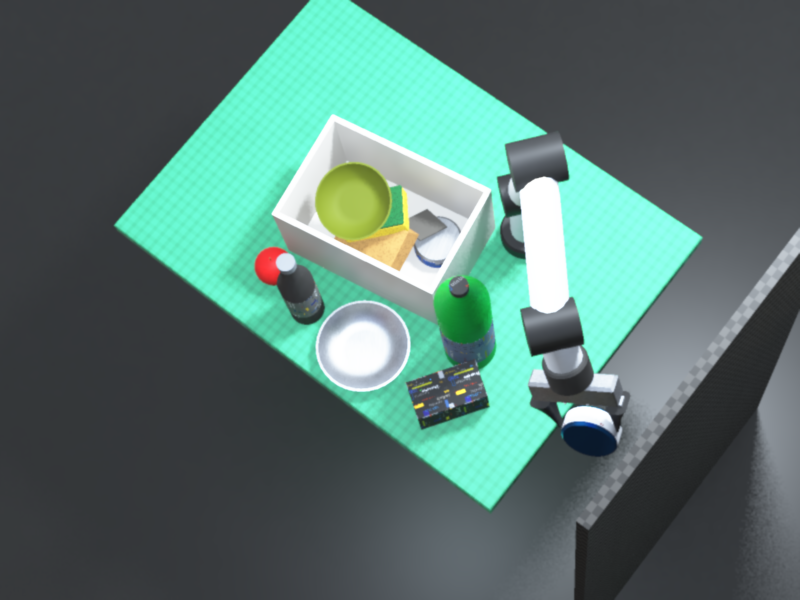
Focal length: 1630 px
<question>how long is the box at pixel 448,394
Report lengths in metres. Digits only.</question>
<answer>0.12</answer>
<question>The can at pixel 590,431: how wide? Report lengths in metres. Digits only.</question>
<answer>0.08</answer>
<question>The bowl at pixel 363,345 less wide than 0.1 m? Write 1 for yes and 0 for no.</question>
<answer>0</answer>
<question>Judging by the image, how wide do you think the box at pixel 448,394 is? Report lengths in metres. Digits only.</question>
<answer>0.08</answer>
